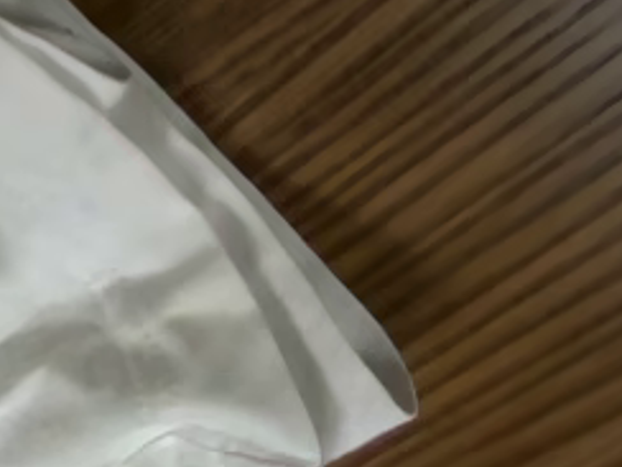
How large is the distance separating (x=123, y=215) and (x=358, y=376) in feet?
0.18

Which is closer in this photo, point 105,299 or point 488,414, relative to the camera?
point 105,299

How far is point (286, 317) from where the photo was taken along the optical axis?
0.516 ft

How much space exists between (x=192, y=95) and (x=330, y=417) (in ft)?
0.23

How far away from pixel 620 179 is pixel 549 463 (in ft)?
0.23

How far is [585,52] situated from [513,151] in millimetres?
19

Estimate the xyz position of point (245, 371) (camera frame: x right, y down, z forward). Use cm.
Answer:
(-1.3, 2.7, 16.2)

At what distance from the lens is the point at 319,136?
0.15m

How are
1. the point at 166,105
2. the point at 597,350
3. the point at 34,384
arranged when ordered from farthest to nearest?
the point at 597,350
the point at 34,384
the point at 166,105

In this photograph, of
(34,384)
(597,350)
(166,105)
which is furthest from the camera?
(597,350)

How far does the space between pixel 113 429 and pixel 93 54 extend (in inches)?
3.05

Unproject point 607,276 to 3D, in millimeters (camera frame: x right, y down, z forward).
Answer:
(55, 9, 174)

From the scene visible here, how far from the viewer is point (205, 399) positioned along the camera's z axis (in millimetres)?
163

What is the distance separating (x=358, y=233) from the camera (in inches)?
6.19

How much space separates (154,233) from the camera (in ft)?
0.47

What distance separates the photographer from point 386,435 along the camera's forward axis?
18.4 centimetres

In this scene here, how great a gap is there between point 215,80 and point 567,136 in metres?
0.06

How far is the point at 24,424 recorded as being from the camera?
15.8cm

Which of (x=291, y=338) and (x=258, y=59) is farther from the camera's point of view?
(x=291, y=338)

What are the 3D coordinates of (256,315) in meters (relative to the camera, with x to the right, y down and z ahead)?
(-0.011, 0.015, 0.156)

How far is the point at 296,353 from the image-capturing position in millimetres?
161

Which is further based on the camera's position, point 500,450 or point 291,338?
point 500,450

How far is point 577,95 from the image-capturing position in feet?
0.50
